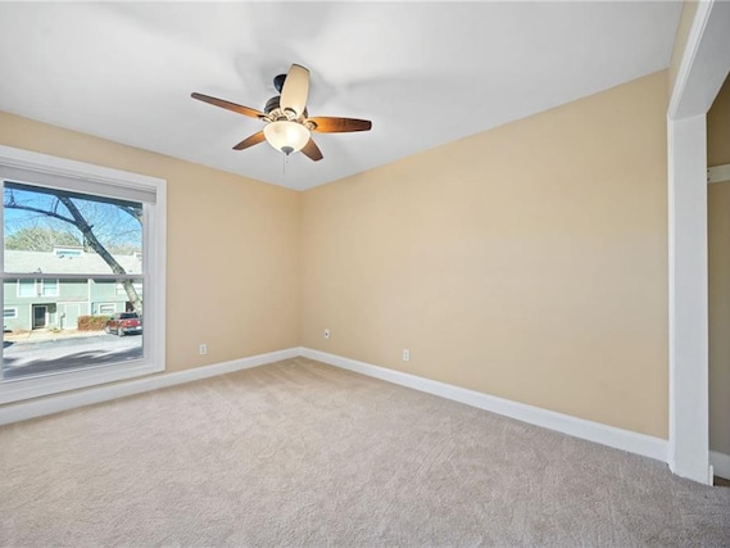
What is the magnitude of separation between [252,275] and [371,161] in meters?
2.12

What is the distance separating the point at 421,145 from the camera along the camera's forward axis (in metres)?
3.28

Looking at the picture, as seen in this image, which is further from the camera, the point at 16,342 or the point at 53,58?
the point at 16,342

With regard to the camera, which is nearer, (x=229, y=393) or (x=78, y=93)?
(x=78, y=93)

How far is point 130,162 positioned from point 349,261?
2.58m

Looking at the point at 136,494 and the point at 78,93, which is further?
the point at 78,93

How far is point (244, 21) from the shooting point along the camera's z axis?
1682 mm

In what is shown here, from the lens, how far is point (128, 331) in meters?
3.30

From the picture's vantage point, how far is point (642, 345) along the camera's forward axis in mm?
2241

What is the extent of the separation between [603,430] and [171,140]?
4395 mm

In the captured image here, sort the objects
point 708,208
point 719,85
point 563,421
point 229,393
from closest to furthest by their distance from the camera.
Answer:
1. point 719,85
2. point 708,208
3. point 563,421
4. point 229,393

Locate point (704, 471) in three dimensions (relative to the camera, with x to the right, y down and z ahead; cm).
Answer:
(197, 115, 193)

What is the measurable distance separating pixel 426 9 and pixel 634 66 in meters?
1.49

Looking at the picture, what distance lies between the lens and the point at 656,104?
2.19 metres

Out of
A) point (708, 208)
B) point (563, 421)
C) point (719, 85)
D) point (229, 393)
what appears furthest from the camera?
point (229, 393)

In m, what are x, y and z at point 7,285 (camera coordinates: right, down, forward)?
(-2.97, 0.10, 2.57)

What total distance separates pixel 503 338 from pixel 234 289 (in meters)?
3.14

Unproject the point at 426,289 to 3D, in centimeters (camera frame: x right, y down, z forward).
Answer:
(64, 16, 340)

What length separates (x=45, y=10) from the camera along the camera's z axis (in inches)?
63.2

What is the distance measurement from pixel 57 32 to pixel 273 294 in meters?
3.23

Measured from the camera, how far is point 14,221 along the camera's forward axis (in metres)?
2.62

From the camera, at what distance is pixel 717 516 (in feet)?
5.50

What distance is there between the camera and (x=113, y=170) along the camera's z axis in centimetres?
305
